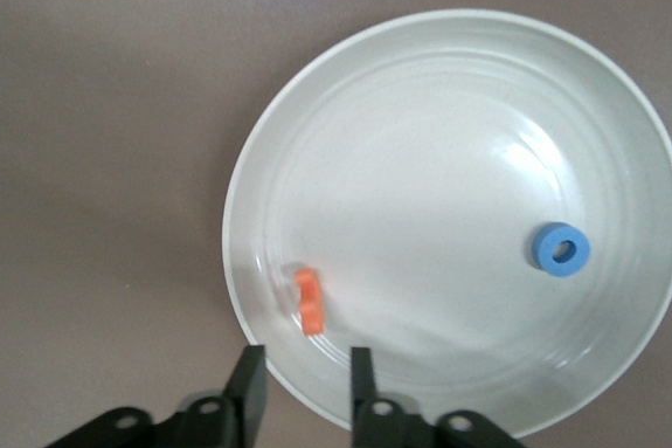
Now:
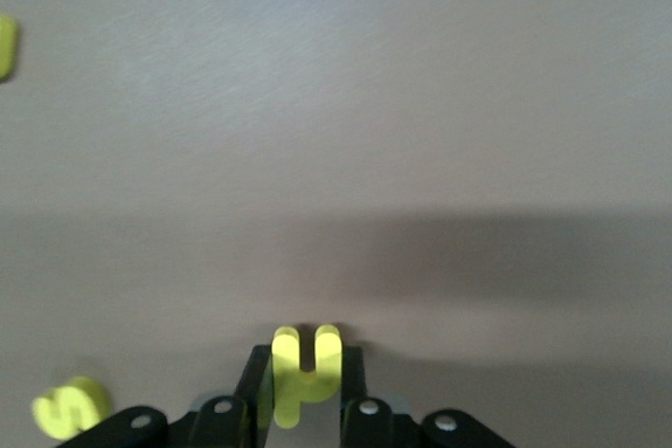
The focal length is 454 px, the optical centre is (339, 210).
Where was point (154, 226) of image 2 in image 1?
out of view
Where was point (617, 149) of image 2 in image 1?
[46, 108]
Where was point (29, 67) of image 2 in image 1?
out of view
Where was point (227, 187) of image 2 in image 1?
out of view
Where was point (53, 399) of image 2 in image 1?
out of view
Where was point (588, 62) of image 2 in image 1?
[37, 41]
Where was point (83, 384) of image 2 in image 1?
out of view
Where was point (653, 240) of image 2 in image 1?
[58, 177]
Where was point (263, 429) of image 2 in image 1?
on the gripper
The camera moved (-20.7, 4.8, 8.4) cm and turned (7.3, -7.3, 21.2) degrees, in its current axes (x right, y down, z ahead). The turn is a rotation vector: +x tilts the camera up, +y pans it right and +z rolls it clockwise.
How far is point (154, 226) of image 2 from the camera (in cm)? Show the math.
Same point in image 1: out of view, so can't triangulate
Depth by eye ≈ 16.8 cm
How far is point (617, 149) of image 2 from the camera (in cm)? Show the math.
Same point in image 1: (46, 108)
Lens distortion: small
Corrected for the turn = (46, 108) rotated by (-7.3, 7.3, -21.2) degrees = (117, 265)
Parallax in x = 117 - 617 = -500 px
Pixels from centre = 117 - 339 = -222 px
Depth = (focal length · move right - pixels from centre · move ahead) / parallax = (454 · (-20.7) - (-222) · 8.4) / (-500) = (-9397.8 - (-1864.8)) / (-500) = -7533 / (-500) = 15.1 cm
